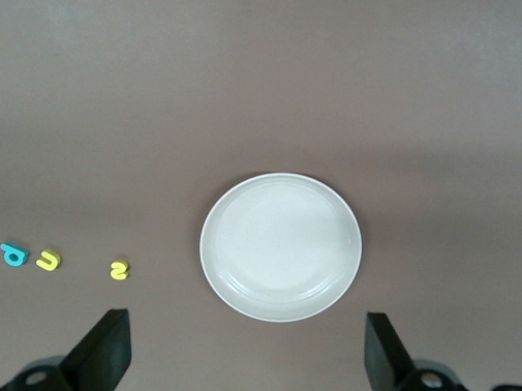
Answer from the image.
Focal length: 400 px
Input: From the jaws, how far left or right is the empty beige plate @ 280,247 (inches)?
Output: Right by 0.7 inches
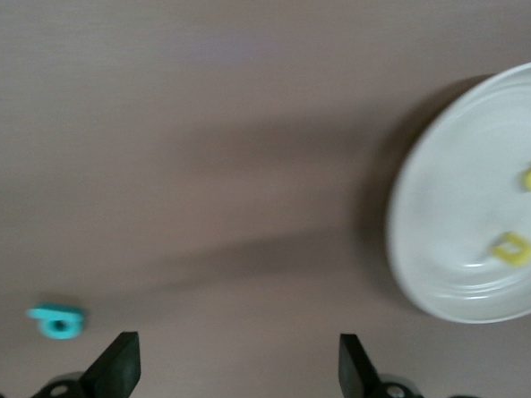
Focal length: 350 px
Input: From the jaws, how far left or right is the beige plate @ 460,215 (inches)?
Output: Right by 6.4 inches
